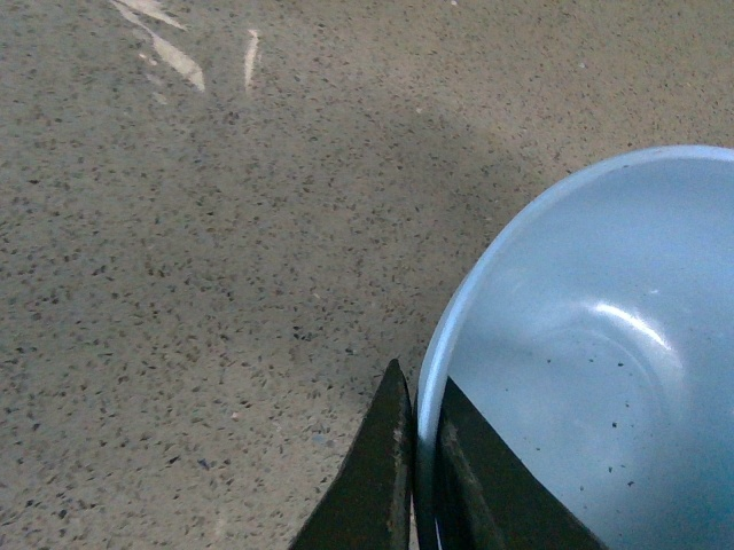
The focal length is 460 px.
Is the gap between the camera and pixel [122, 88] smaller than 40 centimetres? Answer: yes
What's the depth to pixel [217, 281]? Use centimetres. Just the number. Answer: 18.3
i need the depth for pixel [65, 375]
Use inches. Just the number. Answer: 6.4
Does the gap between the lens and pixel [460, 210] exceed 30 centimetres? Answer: no
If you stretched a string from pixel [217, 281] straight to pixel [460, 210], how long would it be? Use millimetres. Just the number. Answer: 118
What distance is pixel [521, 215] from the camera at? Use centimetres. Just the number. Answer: 8.6
